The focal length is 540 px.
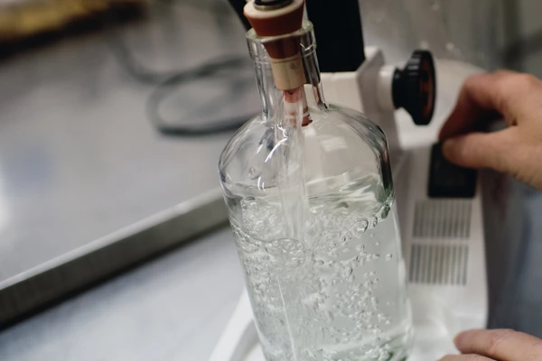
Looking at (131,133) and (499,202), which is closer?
(499,202)

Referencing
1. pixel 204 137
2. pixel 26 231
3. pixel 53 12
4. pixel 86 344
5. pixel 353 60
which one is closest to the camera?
pixel 353 60

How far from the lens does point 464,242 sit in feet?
1.42

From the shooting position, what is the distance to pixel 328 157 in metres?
0.33

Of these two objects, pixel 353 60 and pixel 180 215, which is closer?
pixel 353 60

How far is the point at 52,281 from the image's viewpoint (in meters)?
0.51

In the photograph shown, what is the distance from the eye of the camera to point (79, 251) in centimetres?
51

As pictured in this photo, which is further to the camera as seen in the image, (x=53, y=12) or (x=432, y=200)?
(x=53, y=12)

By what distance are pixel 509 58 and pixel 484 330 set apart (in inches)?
17.3

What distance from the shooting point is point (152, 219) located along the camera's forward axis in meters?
0.54

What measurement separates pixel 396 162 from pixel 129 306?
11.0 inches

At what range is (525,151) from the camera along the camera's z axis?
415mm

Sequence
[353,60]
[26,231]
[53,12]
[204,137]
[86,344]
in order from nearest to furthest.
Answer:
[353,60] → [86,344] → [26,231] → [204,137] → [53,12]

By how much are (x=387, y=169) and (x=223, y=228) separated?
0.26m

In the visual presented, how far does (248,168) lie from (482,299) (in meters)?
0.21

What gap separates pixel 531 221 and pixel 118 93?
0.67 meters

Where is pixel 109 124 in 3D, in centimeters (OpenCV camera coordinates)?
(-24, -8, 80)

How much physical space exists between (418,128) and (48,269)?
1.26ft

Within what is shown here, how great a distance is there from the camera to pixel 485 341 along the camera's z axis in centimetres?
36

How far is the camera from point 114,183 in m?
0.66

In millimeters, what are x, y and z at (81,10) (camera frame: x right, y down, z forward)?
(-390, -351, 1105)

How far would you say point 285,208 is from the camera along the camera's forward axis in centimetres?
34

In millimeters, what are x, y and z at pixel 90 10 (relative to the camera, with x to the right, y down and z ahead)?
(-373, -352, 1109)
